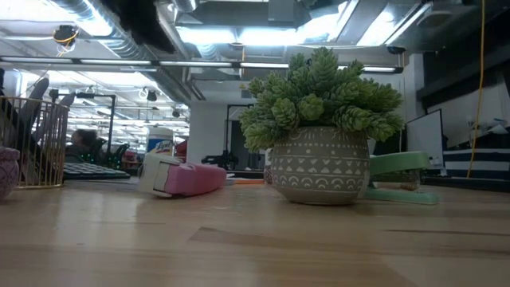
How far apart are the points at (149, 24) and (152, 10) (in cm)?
2.4
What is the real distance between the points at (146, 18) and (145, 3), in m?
0.024
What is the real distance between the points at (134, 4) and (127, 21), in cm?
7.0
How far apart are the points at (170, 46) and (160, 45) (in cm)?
1.6
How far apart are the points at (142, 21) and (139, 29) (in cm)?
1.3
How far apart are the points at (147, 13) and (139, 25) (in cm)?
2.6
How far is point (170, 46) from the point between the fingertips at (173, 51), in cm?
1.1
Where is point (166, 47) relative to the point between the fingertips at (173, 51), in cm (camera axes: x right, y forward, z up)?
-1.0, -1.1, 0.3
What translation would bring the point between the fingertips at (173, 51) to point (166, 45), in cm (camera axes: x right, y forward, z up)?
-0.8, -1.1, 0.6
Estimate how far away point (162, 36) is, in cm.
46.5
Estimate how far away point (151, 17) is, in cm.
45.2
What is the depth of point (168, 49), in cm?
47.5
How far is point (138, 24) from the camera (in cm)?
44.3
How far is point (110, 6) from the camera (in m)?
0.445
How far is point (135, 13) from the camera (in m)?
0.430
